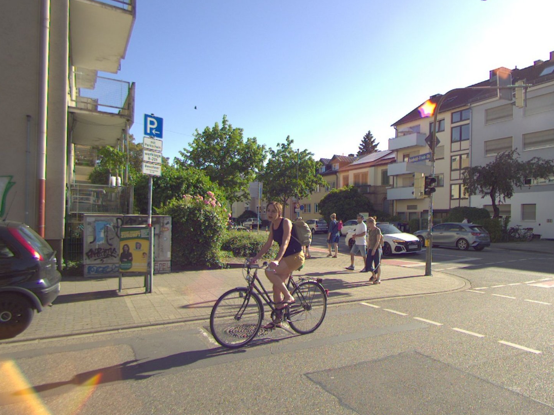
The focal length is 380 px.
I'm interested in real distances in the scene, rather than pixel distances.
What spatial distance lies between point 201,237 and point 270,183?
3183 centimetres

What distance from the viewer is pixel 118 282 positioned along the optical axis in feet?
26.9

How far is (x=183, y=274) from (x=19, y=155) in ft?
14.4

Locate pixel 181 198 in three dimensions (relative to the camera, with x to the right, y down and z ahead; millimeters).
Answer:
(-2611, -247, 10644)

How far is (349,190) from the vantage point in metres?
42.3

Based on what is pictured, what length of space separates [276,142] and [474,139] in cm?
2178

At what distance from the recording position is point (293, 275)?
4945 millimetres

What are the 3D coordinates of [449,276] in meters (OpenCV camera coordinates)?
(4.84, 1.87, 10.32)

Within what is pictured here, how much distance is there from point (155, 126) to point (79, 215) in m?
3.58

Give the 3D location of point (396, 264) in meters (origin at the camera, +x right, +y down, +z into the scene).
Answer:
(4.20, 1.92, 13.03)

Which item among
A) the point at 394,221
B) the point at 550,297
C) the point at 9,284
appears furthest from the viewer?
the point at 394,221

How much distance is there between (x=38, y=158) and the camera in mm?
8797

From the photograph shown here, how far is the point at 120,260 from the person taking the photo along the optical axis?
24.8ft

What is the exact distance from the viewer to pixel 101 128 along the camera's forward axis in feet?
40.2

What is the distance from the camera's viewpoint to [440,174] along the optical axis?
38634 millimetres

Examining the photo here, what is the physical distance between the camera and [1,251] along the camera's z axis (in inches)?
200

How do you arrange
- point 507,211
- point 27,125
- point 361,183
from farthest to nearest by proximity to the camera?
1. point 361,183
2. point 507,211
3. point 27,125

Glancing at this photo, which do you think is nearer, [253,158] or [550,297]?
[550,297]

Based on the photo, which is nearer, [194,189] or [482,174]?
[194,189]

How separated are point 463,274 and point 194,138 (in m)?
26.5

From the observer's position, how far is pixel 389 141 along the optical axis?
141ft

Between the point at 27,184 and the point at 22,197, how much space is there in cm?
30

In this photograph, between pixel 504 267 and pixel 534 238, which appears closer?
pixel 504 267
